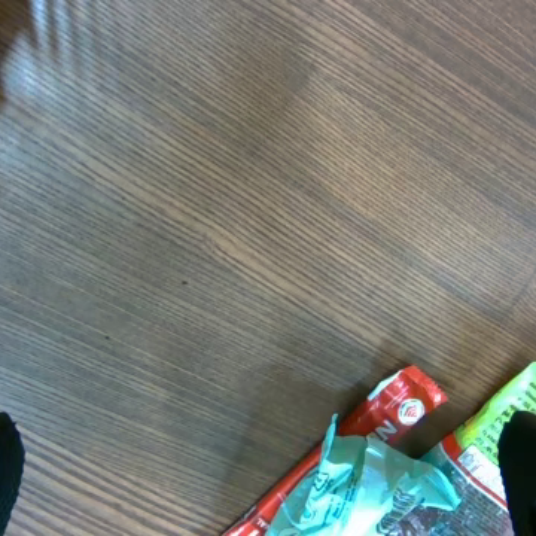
Q1. Which way, right or left, should a helper shove the packet @ [405, 395], as seen by the camera, so the gap between it and the gripper grows?
A. left B. right
A1. B

Q2. After mirroring the image left-to-right, on which side of the gripper, left or right, would the packet @ [405, 395] sit?
A. left B. right
A2. A

